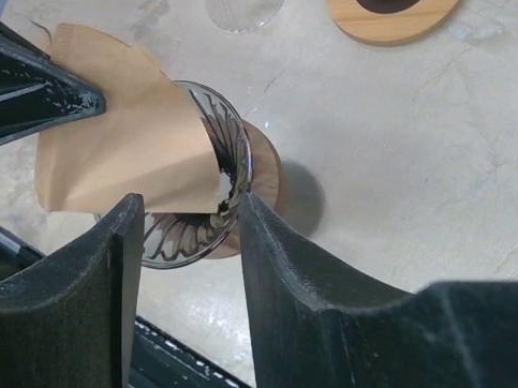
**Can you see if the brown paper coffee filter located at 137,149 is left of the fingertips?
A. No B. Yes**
B

